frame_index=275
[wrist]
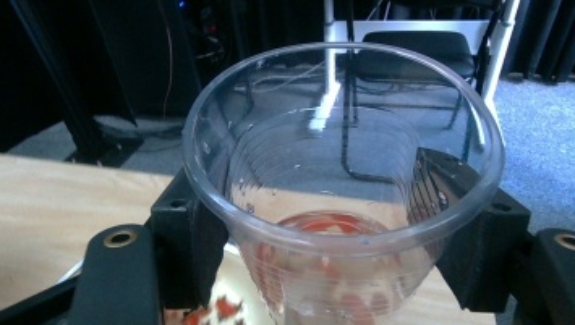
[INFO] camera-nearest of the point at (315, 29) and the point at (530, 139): The point at (530, 139).
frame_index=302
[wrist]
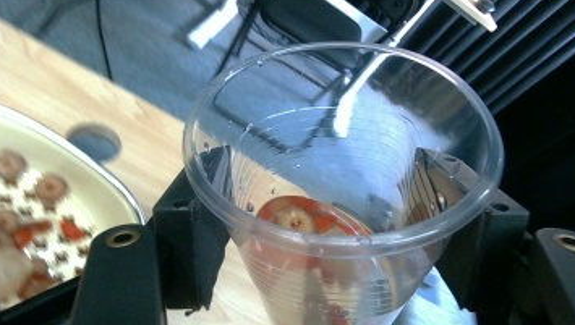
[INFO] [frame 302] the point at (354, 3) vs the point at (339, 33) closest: The point at (339, 33).
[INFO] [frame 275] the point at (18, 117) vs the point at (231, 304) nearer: The point at (231, 304).
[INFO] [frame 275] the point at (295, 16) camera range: 2.0 meters.
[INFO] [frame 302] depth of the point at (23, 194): 0.2 meters.
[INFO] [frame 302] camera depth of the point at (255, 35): 1.8 meters.
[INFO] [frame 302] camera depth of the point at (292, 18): 1.1 meters.
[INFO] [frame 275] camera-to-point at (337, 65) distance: 0.1 meters.
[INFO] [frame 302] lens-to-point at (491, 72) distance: 1.9 meters.
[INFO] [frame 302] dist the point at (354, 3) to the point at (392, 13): 0.8 meters.
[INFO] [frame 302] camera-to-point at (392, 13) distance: 1.0 meters.
